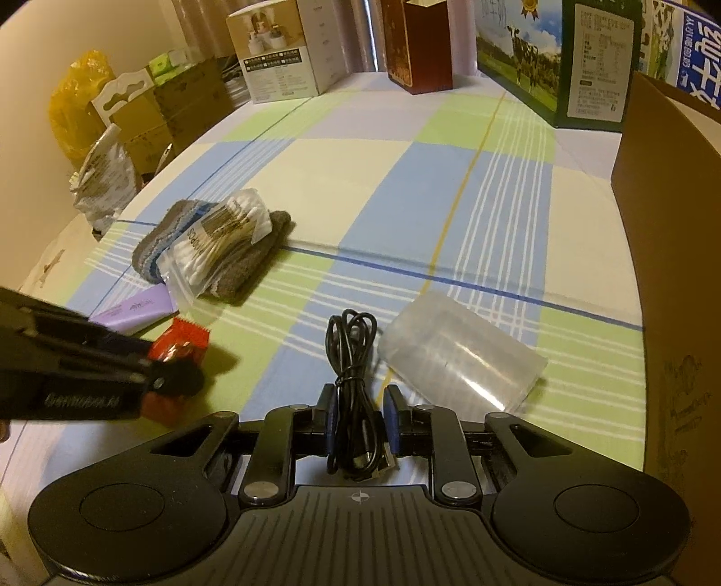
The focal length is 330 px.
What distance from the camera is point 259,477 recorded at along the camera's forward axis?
2.38 inches

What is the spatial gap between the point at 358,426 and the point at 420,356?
51 mm

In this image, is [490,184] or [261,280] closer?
[261,280]

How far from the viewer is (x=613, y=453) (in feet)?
0.41

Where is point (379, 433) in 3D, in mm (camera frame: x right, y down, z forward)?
(8, 48, 130)

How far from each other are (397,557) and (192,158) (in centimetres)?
50.3

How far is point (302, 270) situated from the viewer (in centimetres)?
23.3

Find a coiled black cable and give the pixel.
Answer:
[354,355]

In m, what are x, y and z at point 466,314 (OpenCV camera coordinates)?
(0.057, 0.001, 0.173)

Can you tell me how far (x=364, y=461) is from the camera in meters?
0.13

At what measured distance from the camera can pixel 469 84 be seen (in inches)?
15.99

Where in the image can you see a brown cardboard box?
(666, 270)

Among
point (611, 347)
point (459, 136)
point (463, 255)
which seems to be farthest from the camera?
point (459, 136)

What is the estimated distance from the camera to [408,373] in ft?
0.55

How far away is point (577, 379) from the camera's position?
15.3 cm

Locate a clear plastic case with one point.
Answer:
[459, 352]

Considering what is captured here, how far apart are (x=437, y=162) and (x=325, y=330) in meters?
0.19

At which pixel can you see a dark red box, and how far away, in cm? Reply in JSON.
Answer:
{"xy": [423, 45], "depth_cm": 33.7}

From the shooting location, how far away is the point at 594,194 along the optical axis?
231 millimetres

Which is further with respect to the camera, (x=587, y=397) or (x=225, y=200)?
(x=225, y=200)

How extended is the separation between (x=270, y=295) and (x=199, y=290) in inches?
1.97
